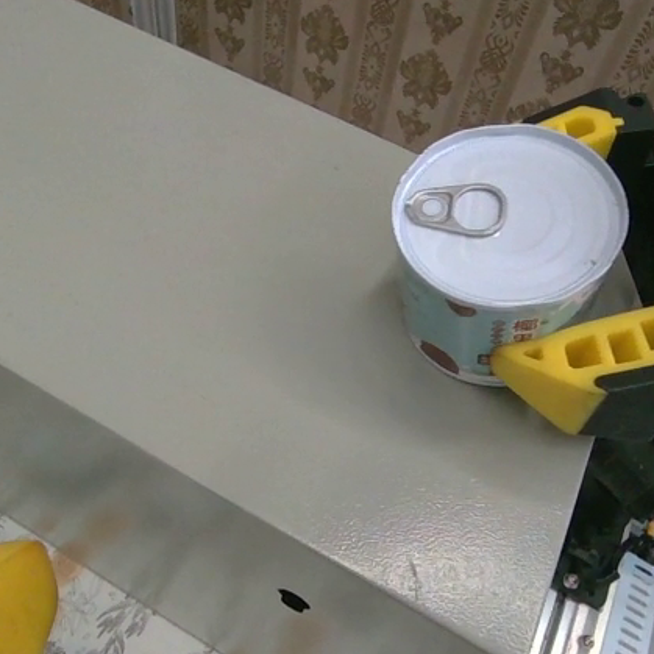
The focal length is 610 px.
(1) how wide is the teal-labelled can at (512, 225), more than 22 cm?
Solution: no
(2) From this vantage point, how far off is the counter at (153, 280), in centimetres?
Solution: approximately 24.8 cm
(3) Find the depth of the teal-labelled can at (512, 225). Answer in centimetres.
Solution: approximately 20.0 cm
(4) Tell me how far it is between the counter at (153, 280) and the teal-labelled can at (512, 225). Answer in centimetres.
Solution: approximately 14.2 cm
